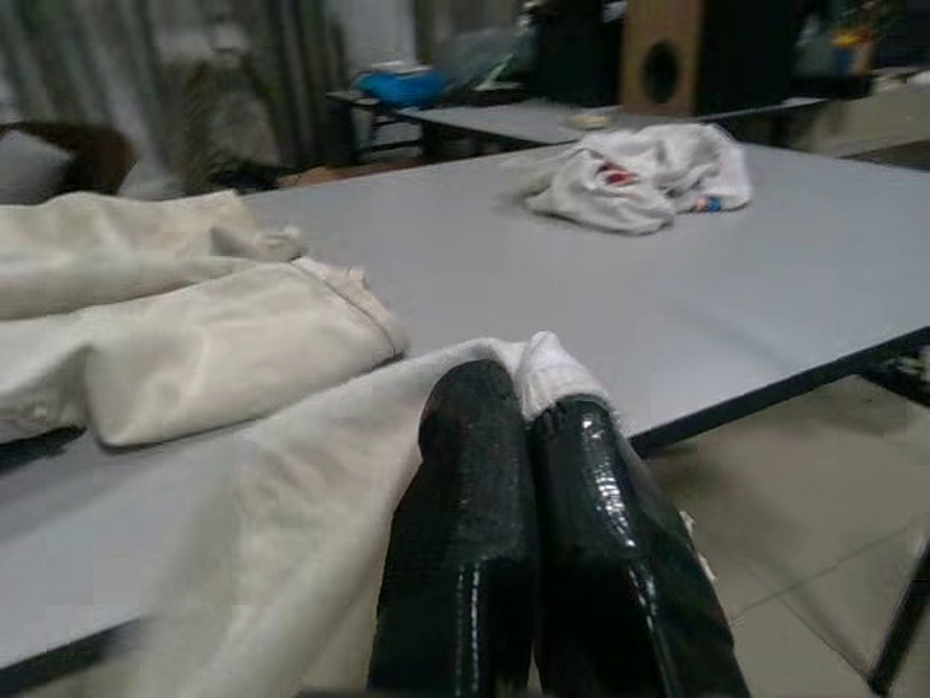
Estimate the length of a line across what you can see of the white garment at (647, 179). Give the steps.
Actual span ≈ 24.5 cm
Edge pixels: (524, 197), (744, 166)
Span in the image = √((744 − 524)² + (197 − 166)²) = 222 px
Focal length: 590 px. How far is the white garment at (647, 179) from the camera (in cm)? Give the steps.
Depth = focal length × actual span ÷ span in the image = 590 × 24.5 ÷ 222 = 65.1 cm
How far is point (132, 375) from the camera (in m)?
0.301
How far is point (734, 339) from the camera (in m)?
0.371
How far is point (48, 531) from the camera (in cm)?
25.6
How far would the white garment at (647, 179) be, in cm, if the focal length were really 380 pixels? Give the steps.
Depth = focal length × actual span ÷ span in the image = 380 × 24.5 ÷ 222 = 41.9 cm
